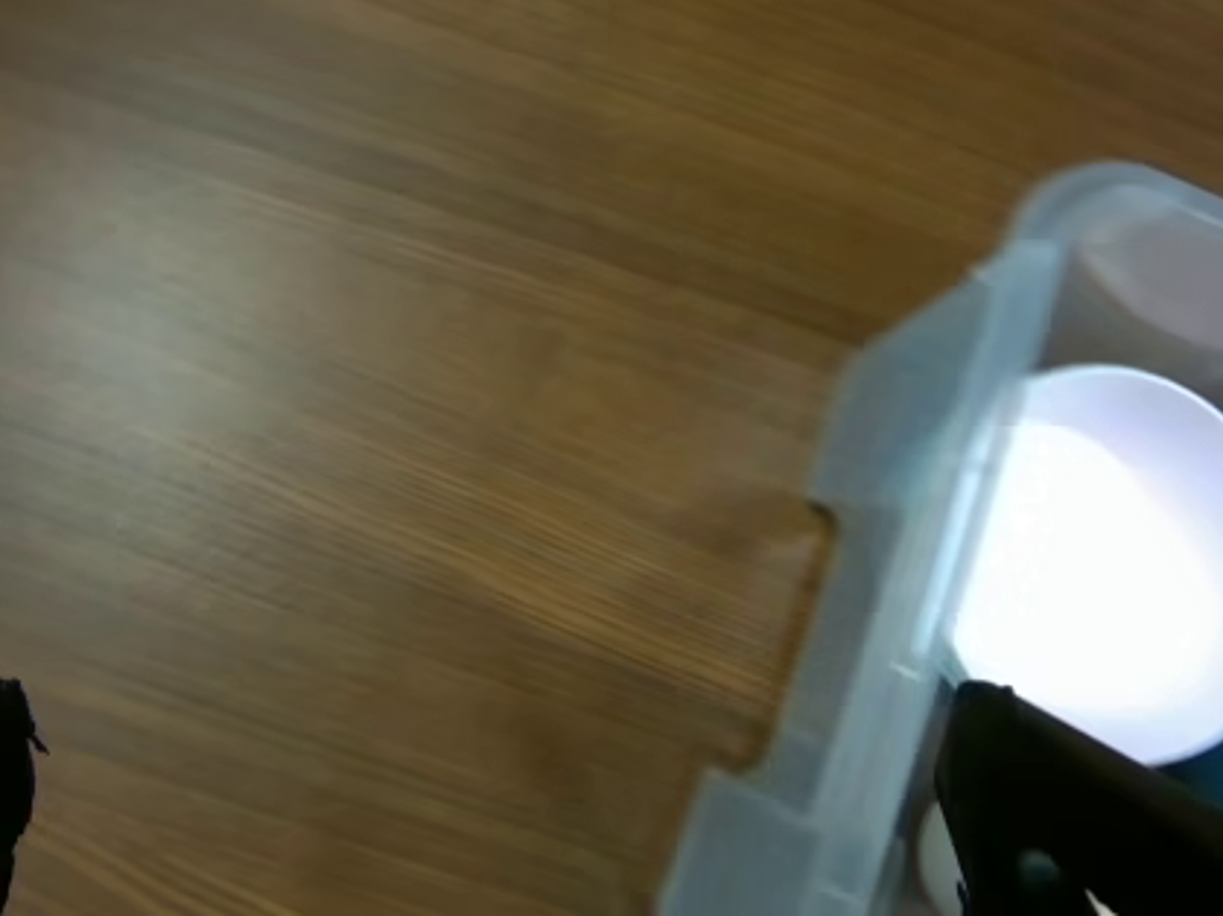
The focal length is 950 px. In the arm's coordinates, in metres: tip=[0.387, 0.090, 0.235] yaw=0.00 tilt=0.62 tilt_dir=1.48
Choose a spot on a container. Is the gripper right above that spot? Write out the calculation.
Container: pixel (1142, 275)
Where the gripper would land: (442, 596)
Gap right in the picture ≈ 0.191 m
Gap up in the picture ≈ 0.094 m
Picture right, in the arm's axes = (cos(yaw), sin(yaw)) = (cos(0.00), sin(0.00)) = (1.000, 0.000)
Picture up, in the arm's axes = (-sin(yaw), cos(yaw)) = (0.000, 1.000)
Move = gap right × picture right + gap up × picture up = 0.191 × (1.000, 0.000) + 0.094 × (0.000, 1.000) = (0.191, 0.094) m
Target = tip + move = (0.387, 0.090) + (0.191, 0.094) = (0.578, 0.184) m
Distance to move = √(0.191² + 0.094²) = 0.213 m
Lined up (within 0.02 m)? 0.213 ≥ 0.02, so no
